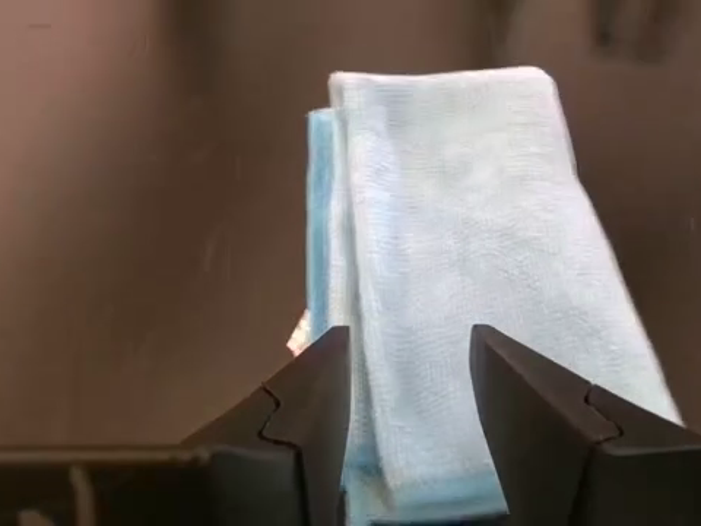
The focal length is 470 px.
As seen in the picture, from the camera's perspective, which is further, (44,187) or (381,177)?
(44,187)

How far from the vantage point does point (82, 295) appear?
0.18 metres

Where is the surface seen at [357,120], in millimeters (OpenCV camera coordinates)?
(3, -52, 173)

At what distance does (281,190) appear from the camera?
19.8 cm

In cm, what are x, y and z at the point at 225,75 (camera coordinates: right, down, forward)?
(-6.1, -9.2, 23.5)

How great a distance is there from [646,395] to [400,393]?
0.07 m

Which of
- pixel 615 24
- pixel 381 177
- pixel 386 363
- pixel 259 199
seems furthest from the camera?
pixel 615 24

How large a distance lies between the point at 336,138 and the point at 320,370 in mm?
117

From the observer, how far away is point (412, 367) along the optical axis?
136mm

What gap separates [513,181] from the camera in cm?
16.4

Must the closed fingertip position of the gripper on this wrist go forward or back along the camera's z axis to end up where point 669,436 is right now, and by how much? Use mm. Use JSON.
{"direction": "back", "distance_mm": 52}

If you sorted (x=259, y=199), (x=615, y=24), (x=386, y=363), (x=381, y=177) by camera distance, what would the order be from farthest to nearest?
(x=615, y=24) → (x=259, y=199) → (x=381, y=177) → (x=386, y=363)

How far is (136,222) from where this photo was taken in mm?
195

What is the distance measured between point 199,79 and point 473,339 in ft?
0.65

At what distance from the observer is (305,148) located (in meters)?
0.21

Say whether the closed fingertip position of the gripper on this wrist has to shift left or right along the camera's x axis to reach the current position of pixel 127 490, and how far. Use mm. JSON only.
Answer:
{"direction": "left", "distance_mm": 32}

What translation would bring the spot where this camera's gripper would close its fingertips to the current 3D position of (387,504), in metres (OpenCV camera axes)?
(-0.005, 0.045, 0.017)

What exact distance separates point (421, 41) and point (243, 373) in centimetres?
18.4

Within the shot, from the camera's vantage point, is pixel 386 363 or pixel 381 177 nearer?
pixel 386 363

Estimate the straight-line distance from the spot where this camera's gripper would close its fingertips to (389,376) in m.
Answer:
0.03

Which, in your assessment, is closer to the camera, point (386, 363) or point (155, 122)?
point (386, 363)

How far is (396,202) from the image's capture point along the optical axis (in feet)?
0.53

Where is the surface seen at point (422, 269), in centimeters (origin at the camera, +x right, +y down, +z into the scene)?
(2.3, 0.2, 15.0)

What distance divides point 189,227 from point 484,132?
0.12 m

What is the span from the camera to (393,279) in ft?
0.48

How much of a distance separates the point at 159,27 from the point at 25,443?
211 mm

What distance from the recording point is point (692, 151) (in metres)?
0.20
